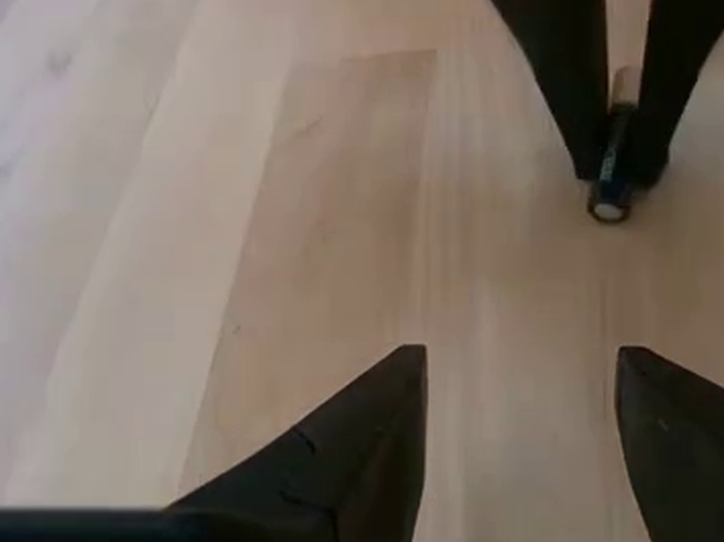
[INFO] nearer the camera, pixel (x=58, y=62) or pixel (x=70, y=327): Pixel (x=70, y=327)
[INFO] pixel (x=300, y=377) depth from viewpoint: 15.8 cm
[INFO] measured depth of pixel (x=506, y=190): 16.4 cm
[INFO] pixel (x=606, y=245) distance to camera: 14.6 cm
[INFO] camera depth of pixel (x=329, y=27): 22.3 cm
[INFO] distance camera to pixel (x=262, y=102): 21.4 cm
